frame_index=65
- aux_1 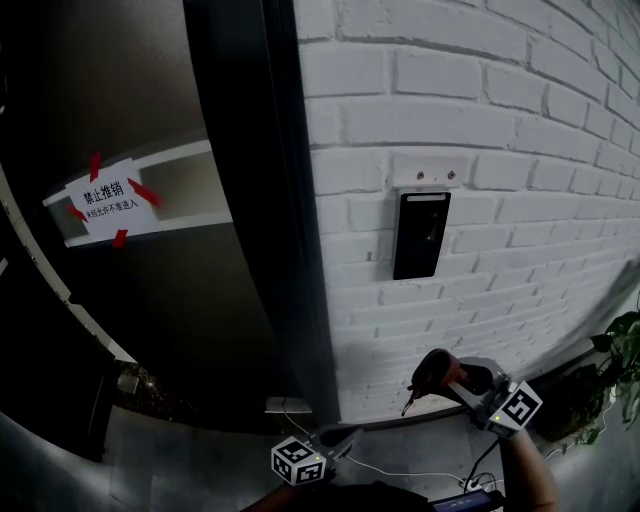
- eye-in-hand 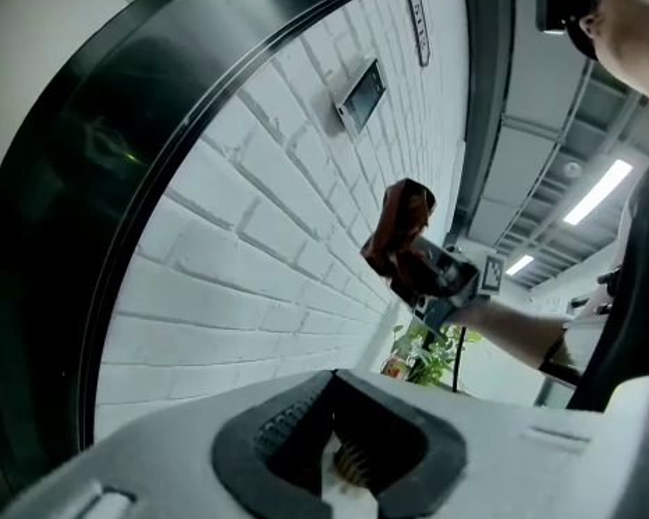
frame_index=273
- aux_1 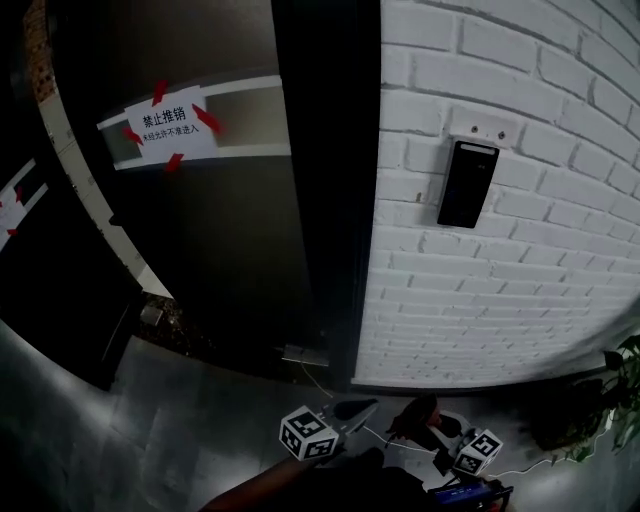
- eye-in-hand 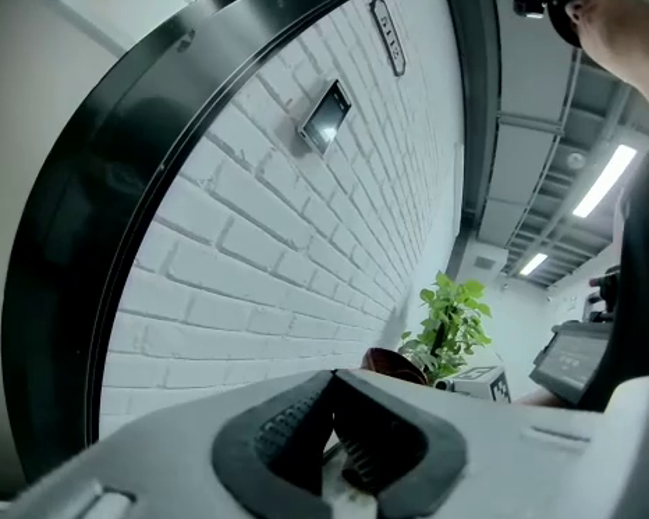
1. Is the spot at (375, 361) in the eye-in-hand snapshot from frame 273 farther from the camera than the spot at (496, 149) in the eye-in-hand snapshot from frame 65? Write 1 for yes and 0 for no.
0
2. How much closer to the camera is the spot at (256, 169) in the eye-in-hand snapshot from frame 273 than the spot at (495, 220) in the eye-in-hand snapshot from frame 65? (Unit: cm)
250.2 cm.
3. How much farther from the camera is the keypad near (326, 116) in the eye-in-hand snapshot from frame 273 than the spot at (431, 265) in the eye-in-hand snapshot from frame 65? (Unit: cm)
10.4 cm.
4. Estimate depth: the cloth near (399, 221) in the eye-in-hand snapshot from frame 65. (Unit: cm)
24.2 cm.
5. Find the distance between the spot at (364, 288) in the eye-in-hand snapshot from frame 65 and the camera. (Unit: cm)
72.6 cm.
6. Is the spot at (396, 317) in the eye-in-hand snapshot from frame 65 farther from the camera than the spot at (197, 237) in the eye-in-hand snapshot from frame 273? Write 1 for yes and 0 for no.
1
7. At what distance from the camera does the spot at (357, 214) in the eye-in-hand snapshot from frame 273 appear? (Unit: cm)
59.8 cm.
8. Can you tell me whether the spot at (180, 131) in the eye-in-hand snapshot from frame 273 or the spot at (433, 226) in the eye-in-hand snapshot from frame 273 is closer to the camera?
The spot at (180, 131) in the eye-in-hand snapshot from frame 273.
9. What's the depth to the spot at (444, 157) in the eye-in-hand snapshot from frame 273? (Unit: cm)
136.8 cm.
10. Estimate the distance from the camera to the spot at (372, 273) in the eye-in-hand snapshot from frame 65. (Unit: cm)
74.7 cm.
